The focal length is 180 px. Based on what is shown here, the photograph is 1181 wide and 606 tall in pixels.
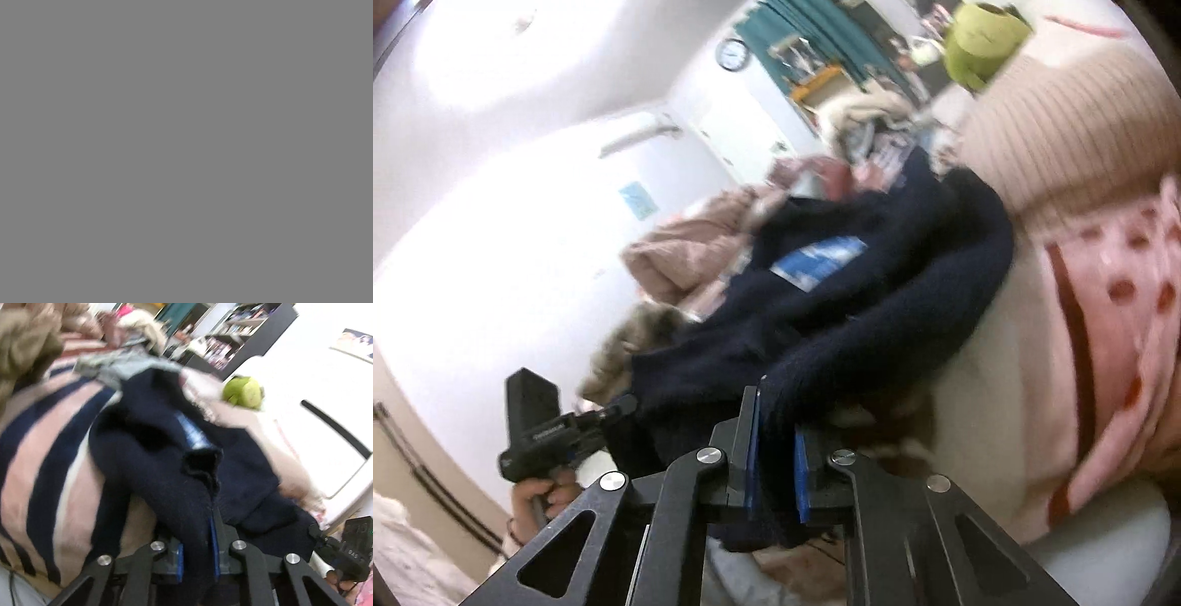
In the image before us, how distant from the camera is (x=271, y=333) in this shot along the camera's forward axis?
1.37 meters

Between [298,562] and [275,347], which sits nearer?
[298,562]

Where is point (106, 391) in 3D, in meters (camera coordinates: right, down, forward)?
(-0.180, -0.143, 0.346)

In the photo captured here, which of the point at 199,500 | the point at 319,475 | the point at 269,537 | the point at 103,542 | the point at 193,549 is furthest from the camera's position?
the point at 319,475

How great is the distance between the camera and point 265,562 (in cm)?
6.0

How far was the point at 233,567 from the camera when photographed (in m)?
0.06

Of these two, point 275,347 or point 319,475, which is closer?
point 319,475

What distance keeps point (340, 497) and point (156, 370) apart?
0.82 metres

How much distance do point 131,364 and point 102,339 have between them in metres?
0.75

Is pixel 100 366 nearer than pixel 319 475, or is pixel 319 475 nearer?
pixel 100 366

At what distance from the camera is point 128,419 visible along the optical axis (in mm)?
224

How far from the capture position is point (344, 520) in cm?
44.7

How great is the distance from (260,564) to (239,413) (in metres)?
0.83

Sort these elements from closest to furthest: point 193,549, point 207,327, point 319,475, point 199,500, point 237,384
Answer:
point 193,549
point 199,500
point 319,475
point 237,384
point 207,327

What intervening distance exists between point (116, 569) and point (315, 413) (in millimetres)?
1056

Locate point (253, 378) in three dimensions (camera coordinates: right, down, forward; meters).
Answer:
(0.417, -0.487, 0.986)

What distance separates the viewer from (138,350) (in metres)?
1.66

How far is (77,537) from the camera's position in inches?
5.06

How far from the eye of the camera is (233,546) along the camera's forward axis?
72mm

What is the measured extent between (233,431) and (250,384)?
2.097ft

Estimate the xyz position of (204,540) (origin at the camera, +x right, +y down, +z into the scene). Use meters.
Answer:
(0.009, 0.046, 0.087)

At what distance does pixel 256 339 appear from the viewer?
4.638 feet

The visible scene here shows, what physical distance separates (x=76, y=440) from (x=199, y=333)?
3.26 meters
